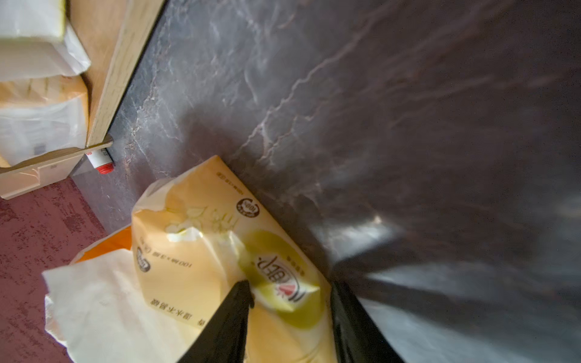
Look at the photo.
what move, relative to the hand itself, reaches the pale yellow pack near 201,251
Left: 1.4 inches, then up: 1.0 inches, then back: 0.0 inches.
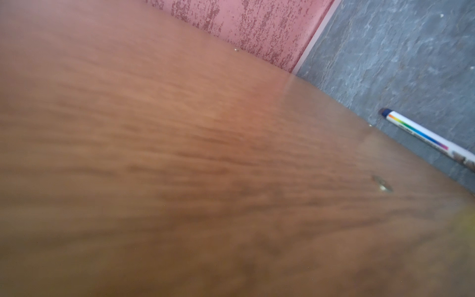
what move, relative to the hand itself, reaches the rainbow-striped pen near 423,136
Right: 7.4 inches, then up: 0.8 inches, then forward: 3.6 inches.
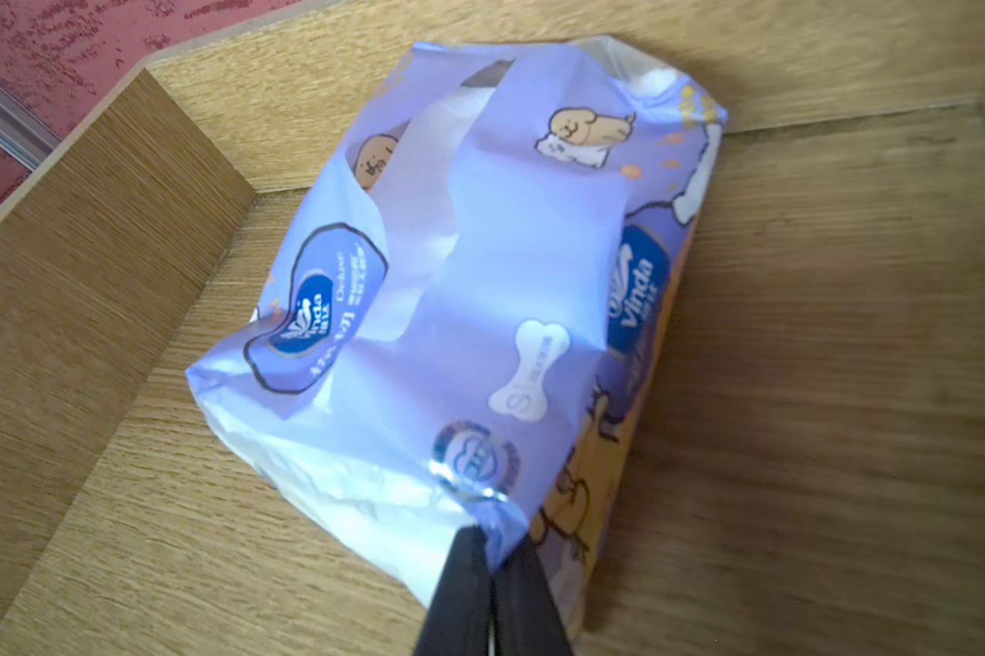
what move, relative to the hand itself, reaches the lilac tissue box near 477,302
Left: 0.1 inches, then up: 1.2 inches, then forward: 1.3 inches.
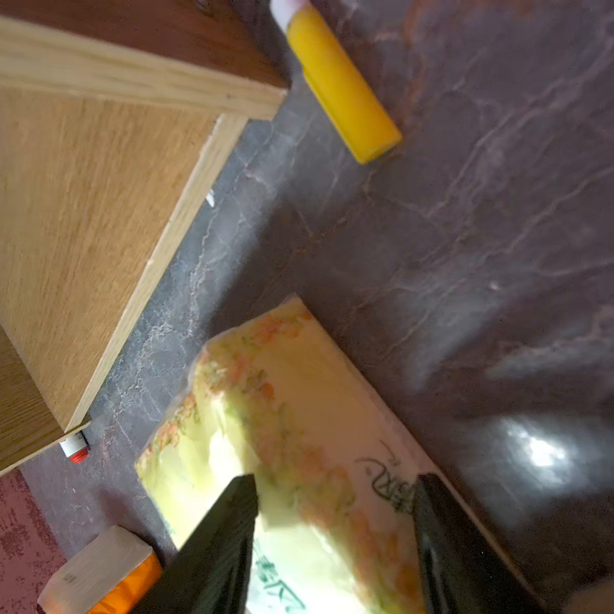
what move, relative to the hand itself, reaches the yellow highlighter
Right: 0.1 inches, then up: 3.7 inches, then forward: 1.6 inches.
